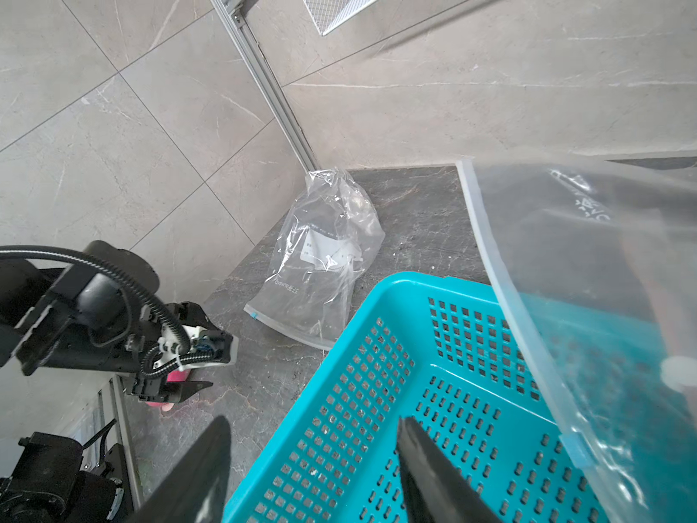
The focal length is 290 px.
How far does point (295, 159) lie from the point of view of this shot? [inches] Number only.
33.7

How far is it from point (431, 271) over to point (117, 79)? [inches] Number only.
27.2

Range to point (320, 107)? [inches] Number only.
28.3

whether point (90, 72) is farther from the viewer than point (431, 271)
yep

